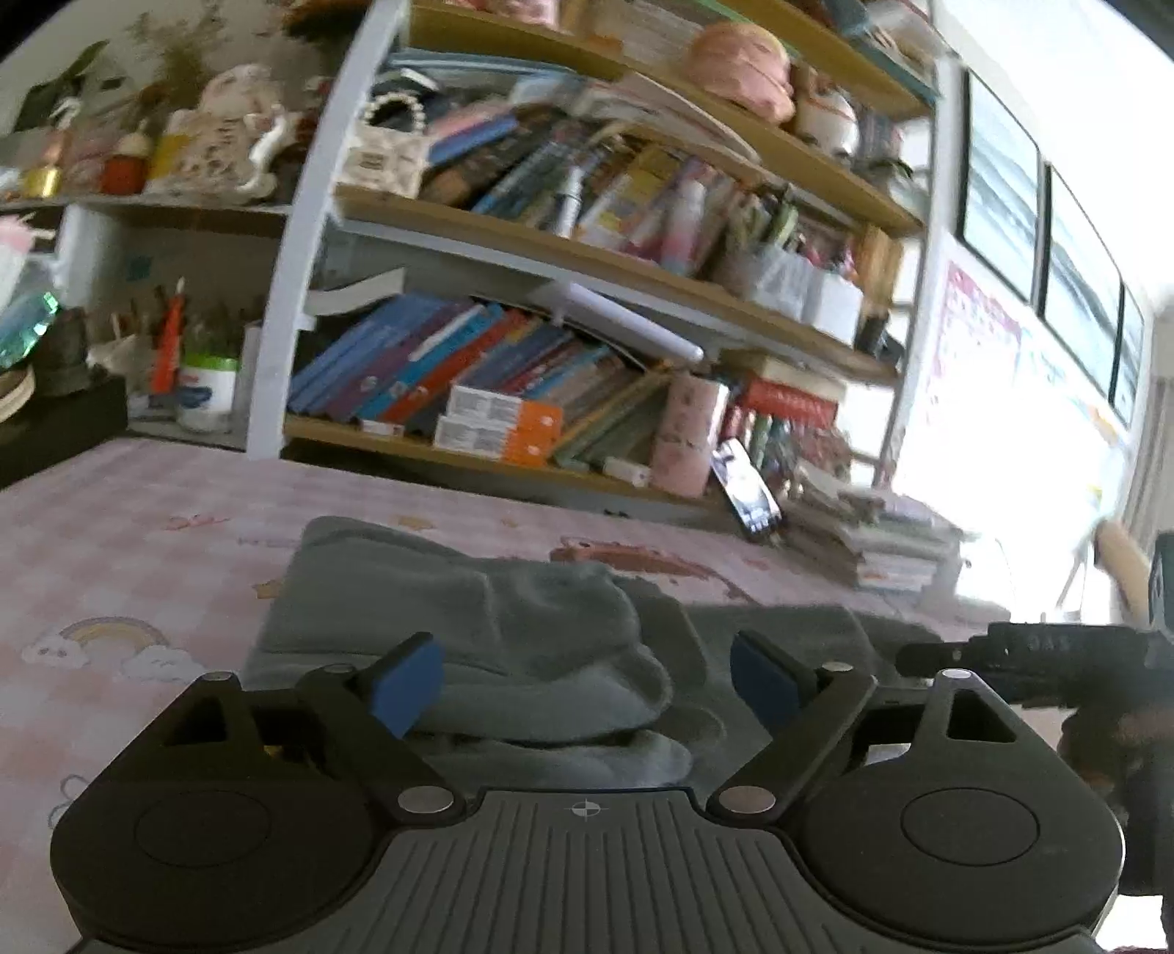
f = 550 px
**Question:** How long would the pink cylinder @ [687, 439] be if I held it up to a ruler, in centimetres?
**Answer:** 16 centimetres

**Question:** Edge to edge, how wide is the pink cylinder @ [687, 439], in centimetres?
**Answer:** 8 centimetres

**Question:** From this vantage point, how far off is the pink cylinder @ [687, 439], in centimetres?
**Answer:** 74 centimetres

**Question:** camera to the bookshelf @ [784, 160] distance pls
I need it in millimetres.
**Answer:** 703 millimetres

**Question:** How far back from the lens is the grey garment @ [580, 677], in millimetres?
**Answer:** 201 millimetres

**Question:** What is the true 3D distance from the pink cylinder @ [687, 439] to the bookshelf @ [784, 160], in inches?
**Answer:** 19 inches

